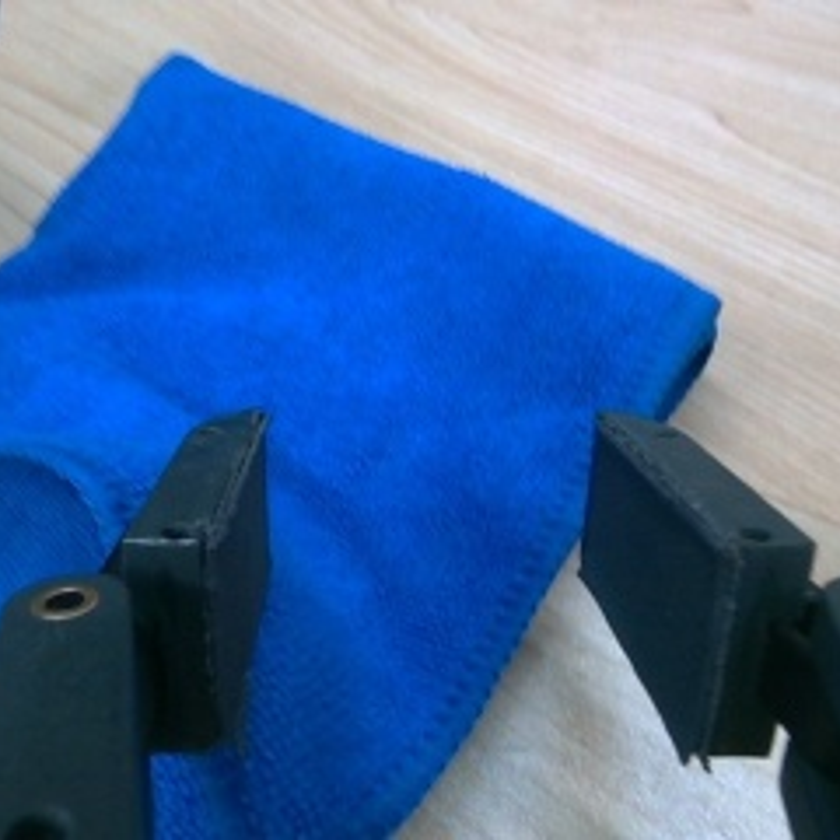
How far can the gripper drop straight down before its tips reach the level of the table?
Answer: 40 millimetres.
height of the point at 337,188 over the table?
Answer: 25 millimetres.
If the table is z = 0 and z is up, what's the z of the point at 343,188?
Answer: 25 millimetres.
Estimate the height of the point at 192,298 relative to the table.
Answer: 16 millimetres.
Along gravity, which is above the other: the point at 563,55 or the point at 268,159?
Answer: The point at 268,159.
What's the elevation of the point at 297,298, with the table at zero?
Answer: 17 millimetres.
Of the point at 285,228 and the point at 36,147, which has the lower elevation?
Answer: The point at 36,147.
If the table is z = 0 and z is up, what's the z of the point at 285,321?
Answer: 16 millimetres.
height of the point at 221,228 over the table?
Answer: 20 millimetres.
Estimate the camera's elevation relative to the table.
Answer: 138 millimetres.
